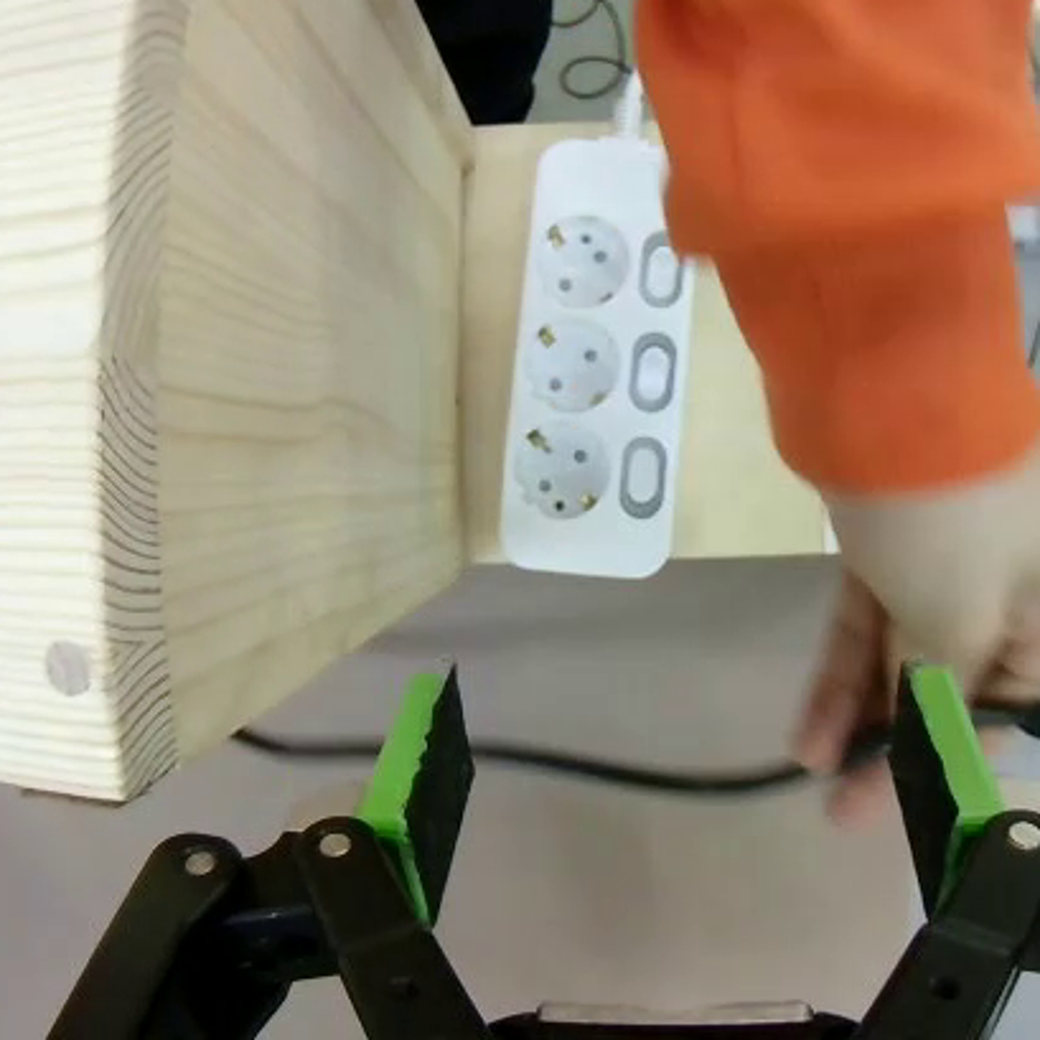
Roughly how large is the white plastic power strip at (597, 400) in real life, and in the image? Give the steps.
Real size ≈ 18.2 cm
Edge pixels: (583, 574), (619, 136)
Size in the image = √((619 − 583)² + (574 − 136)²) = 439 px
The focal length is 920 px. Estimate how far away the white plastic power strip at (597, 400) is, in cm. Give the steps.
Distance from the camera = focal length × real size / size in the image = 920 × 18.2 / 439 = 38.1 cm
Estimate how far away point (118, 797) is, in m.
0.110
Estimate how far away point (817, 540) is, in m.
0.406
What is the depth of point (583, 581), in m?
0.453
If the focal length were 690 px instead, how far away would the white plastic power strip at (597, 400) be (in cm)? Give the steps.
Distance from the camera = focal length × real size / size in the image = 690 × 18.2 / 439 = 28.6 cm
